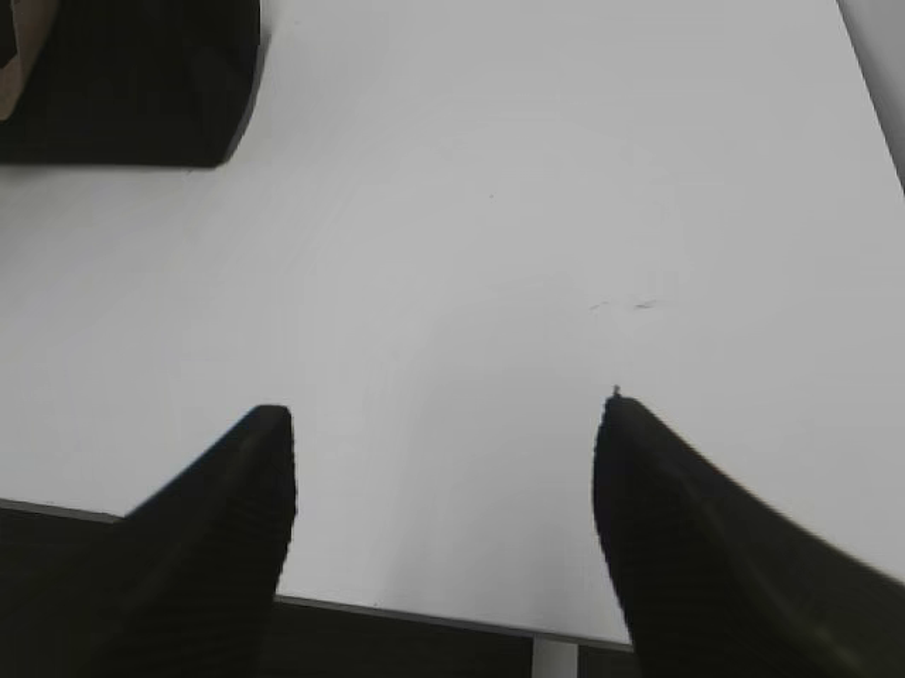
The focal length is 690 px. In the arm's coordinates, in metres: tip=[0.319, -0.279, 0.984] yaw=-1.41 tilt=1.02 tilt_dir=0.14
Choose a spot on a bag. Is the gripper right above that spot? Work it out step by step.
Bag: at (127, 76)
Spot straight below the gripper: (422, 651)
Offset right in the picture ~ -0.175 m
Offset up in the picture ~ 0.301 m
Picture right, in the arm's axes = (cos(yaw), sin(yaw)) = (cos(-1.41), sin(-1.41)) = (0.160, -0.987)
Picture up, in the arm's axes = (-sin(yaw), cos(yaw)) = (0.987, 0.160)
Move = offset right * picture right + offset up * picture up = -0.175 * (0.160, -0.987) + 0.301 * (0.987, 0.160) = (0.269, 0.221) m
Goal = tip + move = (0.319, -0.279) + (0.269, 0.221) = (0.588, -0.058) m
Distance to move = sqrt(0.269**2 + 0.221**2) = 0.348 m
Lined up (within 0.02 m)? 0.348 >= 0.02, so no
